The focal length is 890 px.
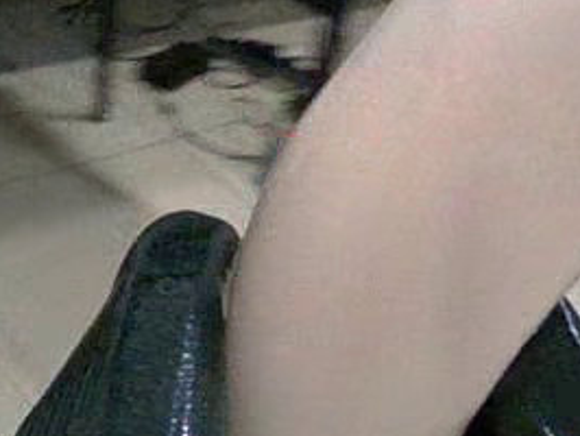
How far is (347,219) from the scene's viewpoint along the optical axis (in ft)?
0.199

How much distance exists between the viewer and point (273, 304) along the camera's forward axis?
65 millimetres

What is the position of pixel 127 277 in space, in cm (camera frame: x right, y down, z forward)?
(-1.3, 0.5, 7.1)

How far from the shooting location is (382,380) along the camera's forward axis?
63 millimetres

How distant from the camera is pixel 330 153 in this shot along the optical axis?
6.2 cm

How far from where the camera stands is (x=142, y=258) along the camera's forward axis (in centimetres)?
7.2

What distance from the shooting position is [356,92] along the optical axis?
6.2 centimetres

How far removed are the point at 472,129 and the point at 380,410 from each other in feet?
0.069

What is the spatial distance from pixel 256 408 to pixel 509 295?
2.0cm

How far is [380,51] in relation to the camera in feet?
0.202

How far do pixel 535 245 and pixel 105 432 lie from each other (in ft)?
0.102

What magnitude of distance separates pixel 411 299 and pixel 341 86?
0.016 metres

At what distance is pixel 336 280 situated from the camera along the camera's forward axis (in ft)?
0.203

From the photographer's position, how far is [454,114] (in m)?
0.059

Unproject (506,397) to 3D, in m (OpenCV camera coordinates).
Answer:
(0.015, 0.013, 0.065)

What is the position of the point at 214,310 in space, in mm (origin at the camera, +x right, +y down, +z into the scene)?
(-6, 7, 68)
